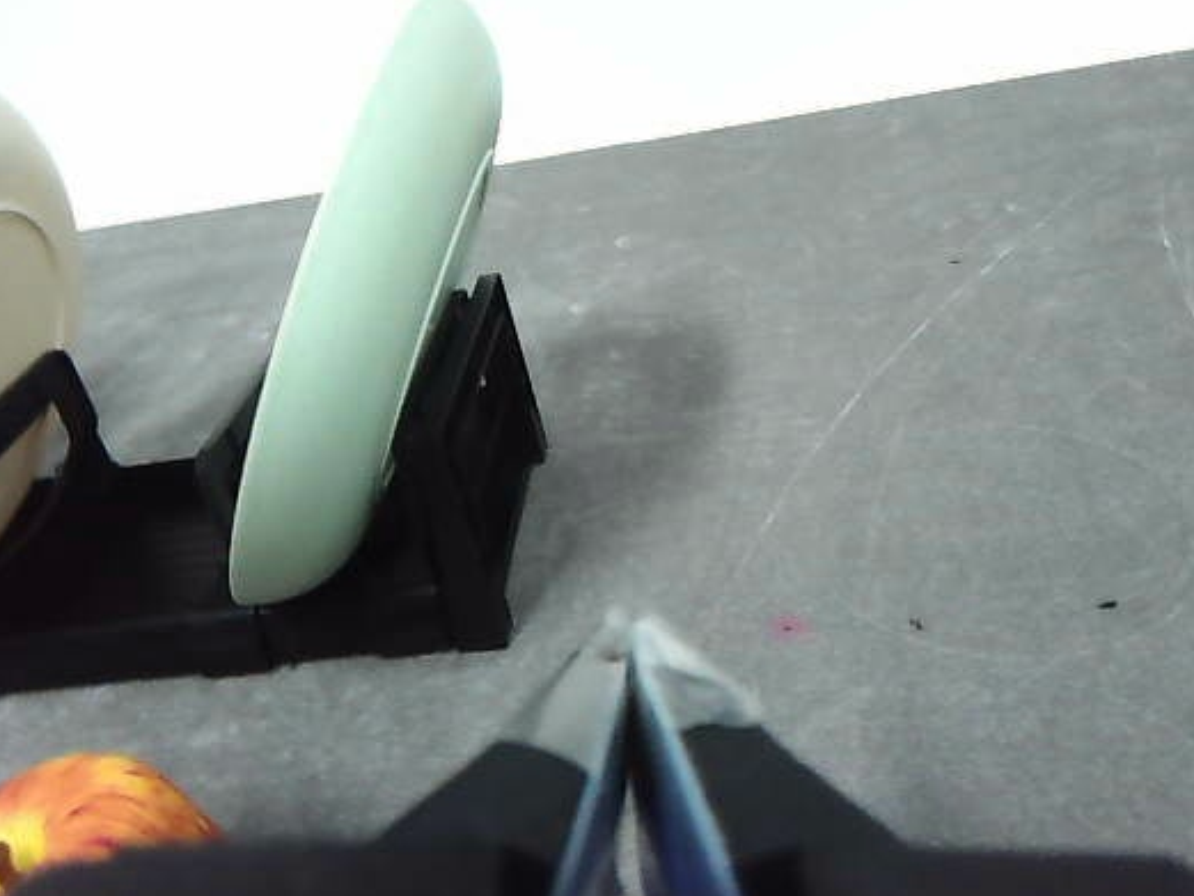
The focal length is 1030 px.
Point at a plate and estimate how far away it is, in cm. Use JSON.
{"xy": [397, 214], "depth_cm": 24.6}
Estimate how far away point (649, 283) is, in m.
0.545
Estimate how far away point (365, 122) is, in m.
0.241
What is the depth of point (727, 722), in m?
0.101
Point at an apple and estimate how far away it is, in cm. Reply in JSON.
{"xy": [76, 805], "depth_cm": 21.2}
